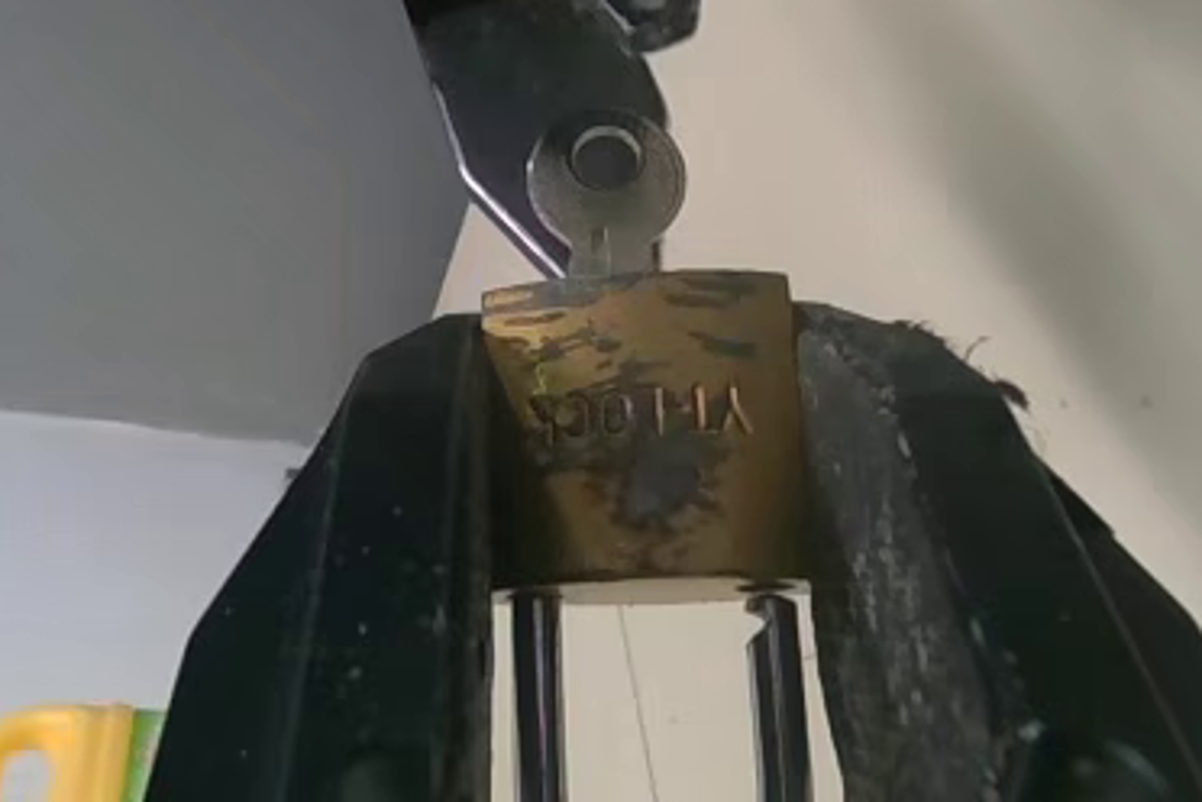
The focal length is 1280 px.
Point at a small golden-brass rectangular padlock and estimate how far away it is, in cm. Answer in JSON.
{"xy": [651, 386], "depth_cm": 9.1}
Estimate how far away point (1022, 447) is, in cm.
7.2
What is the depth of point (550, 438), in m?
0.09
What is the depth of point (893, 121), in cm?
27.3
